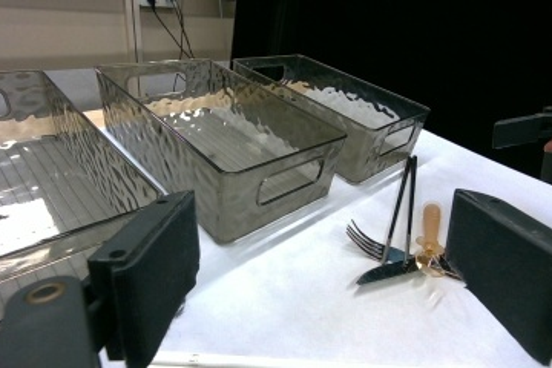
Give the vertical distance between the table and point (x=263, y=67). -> around 56 mm
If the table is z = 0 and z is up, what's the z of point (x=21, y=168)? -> around 0 mm
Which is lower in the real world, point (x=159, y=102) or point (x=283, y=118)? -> point (x=159, y=102)
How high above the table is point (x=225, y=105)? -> around 19 mm
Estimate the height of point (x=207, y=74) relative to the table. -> around 52 mm
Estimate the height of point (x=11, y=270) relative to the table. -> around 68 mm
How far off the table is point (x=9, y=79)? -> around 68 mm
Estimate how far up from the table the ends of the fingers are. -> around 150 mm
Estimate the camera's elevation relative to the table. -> around 218 mm
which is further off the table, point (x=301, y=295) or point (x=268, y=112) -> point (x=268, y=112)
